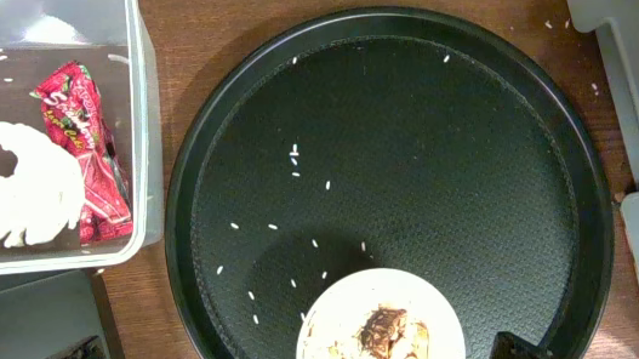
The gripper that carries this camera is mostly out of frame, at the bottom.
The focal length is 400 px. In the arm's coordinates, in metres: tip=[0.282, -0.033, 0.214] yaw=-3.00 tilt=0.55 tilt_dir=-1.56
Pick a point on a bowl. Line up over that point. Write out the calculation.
Bowl: pixel (380, 351)
Spot straight below the gripper: (277, 282)
Offset right in the picture ≈ 0.075 m
Offset up in the picture ≈ -0.048 m
Picture right, in the arm's axes = (cos(yaw), sin(yaw)) = (cos(-3.00), sin(-3.00)) = (-0.990, -0.141)
Picture up, in the arm's axes = (-sin(yaw), cos(yaw)) = (0.141, -0.990)
Move = offset right × picture right + offset up × picture up = 0.075 × (-0.990, -0.141) + (-0.048) × (0.141, -0.990) = (-0.081, 0.037) m
Goal = tip + move = (0.282, -0.033) + (-0.081, 0.037) = (0.201, 0.004) m
Distance to move = √((-0.081)² + 0.037²) = 0.089 m
Lined up already (within 0.02 m)? 0.089 ≥ 0.02, so no
